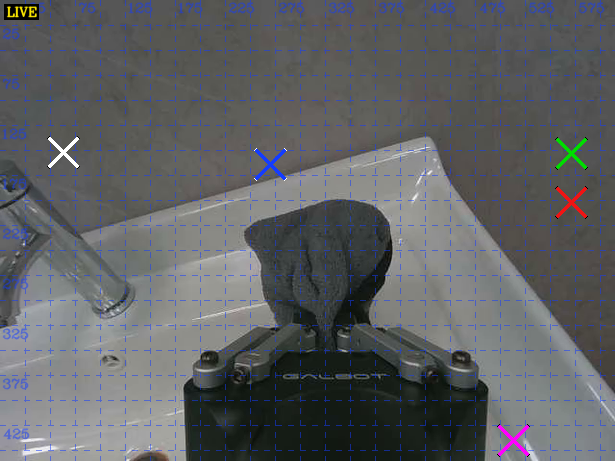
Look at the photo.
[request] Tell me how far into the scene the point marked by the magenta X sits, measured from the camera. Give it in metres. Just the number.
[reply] 0.222
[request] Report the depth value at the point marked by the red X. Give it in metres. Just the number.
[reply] 0.494
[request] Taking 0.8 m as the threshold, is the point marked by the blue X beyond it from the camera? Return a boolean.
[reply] False
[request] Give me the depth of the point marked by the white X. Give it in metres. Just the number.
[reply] 0.395
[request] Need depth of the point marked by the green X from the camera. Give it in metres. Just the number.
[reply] 0.449
